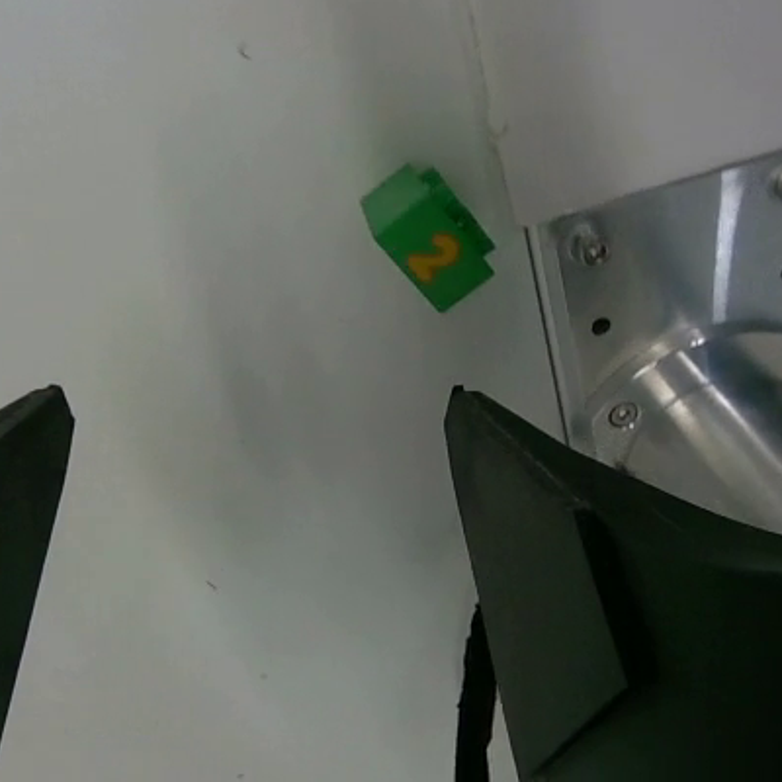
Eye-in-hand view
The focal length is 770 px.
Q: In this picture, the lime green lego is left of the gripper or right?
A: Right.
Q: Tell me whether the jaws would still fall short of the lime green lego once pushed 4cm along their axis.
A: Yes.
